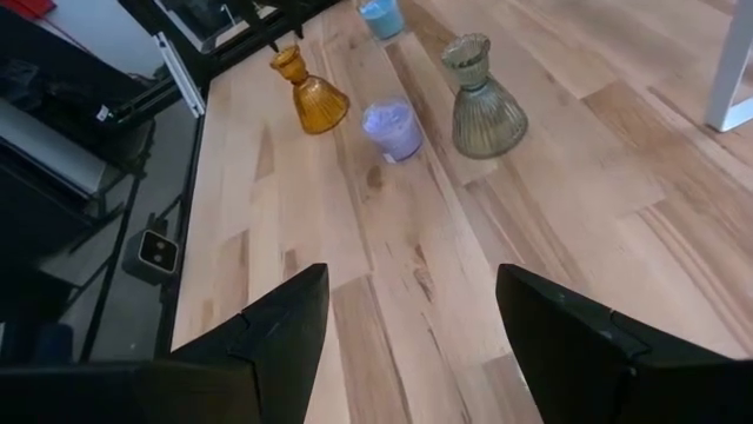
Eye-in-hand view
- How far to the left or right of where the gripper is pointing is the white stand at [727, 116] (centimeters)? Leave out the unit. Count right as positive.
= +22.3
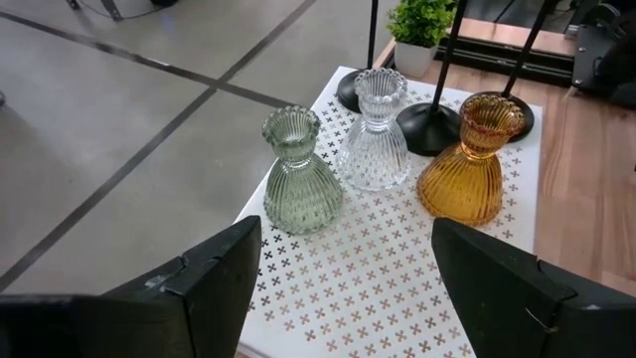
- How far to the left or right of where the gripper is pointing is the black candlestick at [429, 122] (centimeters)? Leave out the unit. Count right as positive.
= +9.2
